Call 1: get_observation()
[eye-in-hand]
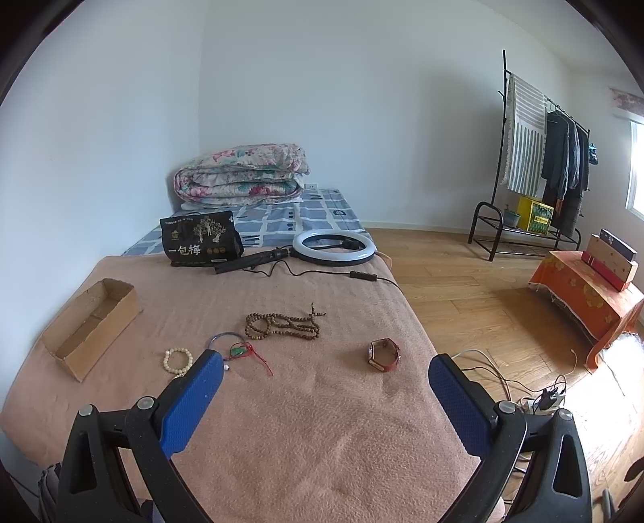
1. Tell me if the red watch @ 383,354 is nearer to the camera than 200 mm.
No
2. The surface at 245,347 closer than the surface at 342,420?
No
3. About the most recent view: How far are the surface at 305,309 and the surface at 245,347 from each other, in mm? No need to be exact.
153 mm or so.
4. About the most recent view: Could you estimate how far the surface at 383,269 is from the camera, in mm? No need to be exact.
Roughly 688 mm from the viewpoint.
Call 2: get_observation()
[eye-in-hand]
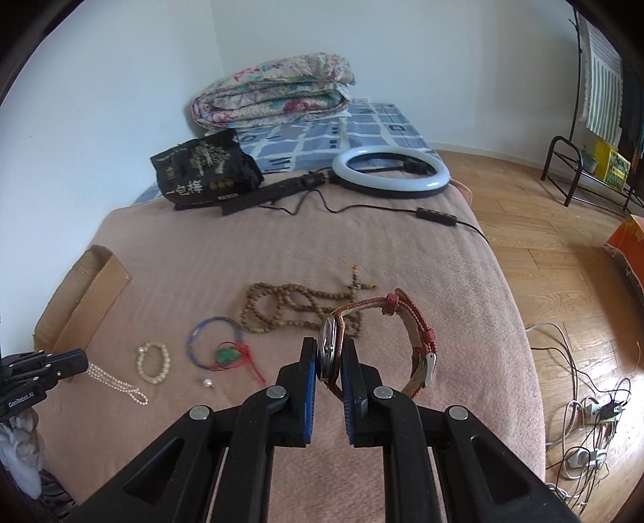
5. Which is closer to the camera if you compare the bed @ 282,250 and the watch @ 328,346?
The watch is nearer.
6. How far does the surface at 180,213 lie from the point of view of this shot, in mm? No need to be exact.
Roughly 491 mm from the viewpoint.
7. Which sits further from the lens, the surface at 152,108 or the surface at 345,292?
The surface at 152,108 is further away.
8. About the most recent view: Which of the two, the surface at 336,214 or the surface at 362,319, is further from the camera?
The surface at 336,214 is farther.
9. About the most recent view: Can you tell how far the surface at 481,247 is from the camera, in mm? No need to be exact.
The depth is 330 mm.
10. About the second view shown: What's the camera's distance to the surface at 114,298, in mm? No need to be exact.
The surface at 114,298 sits about 335 mm away.
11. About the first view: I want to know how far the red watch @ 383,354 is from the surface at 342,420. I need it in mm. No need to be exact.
Around 149 mm, point to point.
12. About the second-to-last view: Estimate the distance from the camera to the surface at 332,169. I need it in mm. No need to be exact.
Looks like 1669 mm.
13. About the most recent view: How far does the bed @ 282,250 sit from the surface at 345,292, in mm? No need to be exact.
It's about 126 mm.
